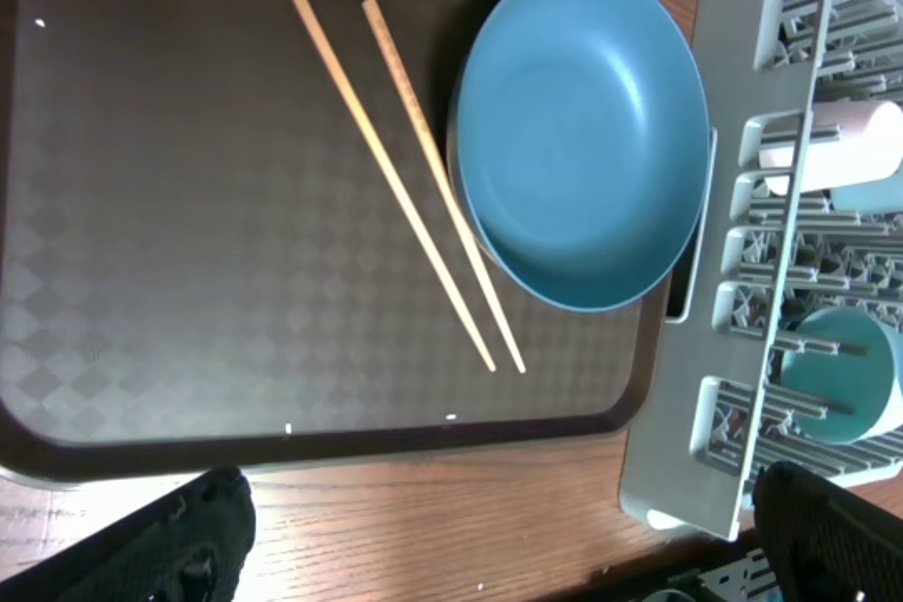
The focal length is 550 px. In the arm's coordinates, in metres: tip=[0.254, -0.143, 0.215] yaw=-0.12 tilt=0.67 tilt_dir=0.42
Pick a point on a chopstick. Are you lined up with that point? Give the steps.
Chopstick: pixel (459, 306)
Going straight down, the gripper lands at: (251, 316)
Offset right in the image ~ 0.122 m
Offset up in the image ~ -0.002 m
Image right, in the arm's axes = (cos(yaw), sin(yaw)) = (cos(-0.12), sin(-0.12)) = (0.993, -0.120)
Image up, in the arm's axes = (-sin(yaw), cos(yaw)) = (0.120, 0.993)
Move = offset right * image right + offset up * image up = 0.122 * (0.993, -0.120) + (-0.002) * (0.120, 0.993) = (0.121, -0.017) m
Goal = tip + move = (0.254, -0.143) + (0.121, -0.017) = (0.375, -0.160) m
Length of the move = sqrt(0.121**2 + (-0.017)**2) = 0.122 m
Lined up (within 0.02 m)? 0.122 >= 0.02, so no
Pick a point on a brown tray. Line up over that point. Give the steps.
Brown tray: pixel (206, 306)
Going straight down, the gripper lands at: (251, 316)
Offset right in the image ~ -0.020 m
Offset up in the image ~ 0.007 m
Image right, in the arm's axes = (cos(yaw), sin(yaw)) = (cos(-0.12), sin(-0.12)) = (0.993, -0.120)
Image up, in the arm's axes = (-sin(yaw), cos(yaw)) = (0.120, 0.993)
Move = offset right * image right + offset up * image up = -0.020 * (0.993, -0.120) + 0.007 * (0.120, 0.993) = (-0.019, 0.009) m
Goal = tip + move = (0.254, -0.143) + (-0.019, 0.009) = (0.235, -0.134) m
Length of the move = sqrt((-0.019)**2 + 0.009**2) = 0.021 m
Lined up to begin with (within 0.02 m)? 0.021 >= 0.02, so no
